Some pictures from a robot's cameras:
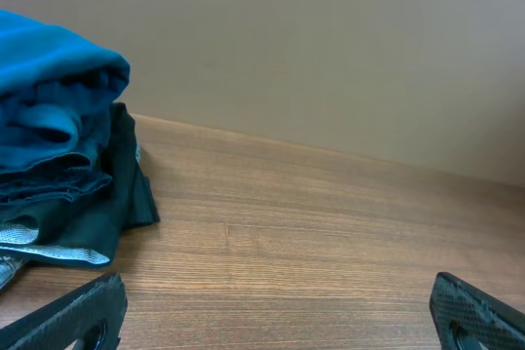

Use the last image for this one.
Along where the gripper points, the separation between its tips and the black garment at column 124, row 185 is 19 cm.
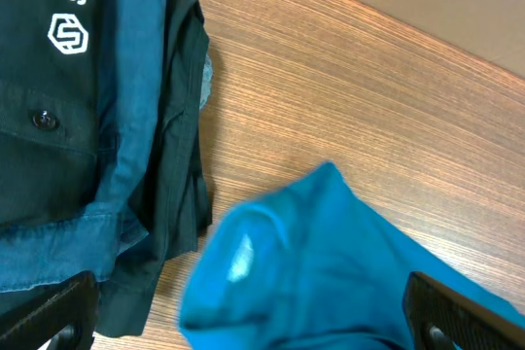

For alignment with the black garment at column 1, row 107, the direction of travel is left.
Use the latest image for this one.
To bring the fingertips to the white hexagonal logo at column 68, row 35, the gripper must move 11 cm left, 7 cm up and 13 cm forward.
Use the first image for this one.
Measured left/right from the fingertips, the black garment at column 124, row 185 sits 15 cm left.
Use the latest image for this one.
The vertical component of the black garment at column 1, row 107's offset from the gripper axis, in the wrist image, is 3 cm up.
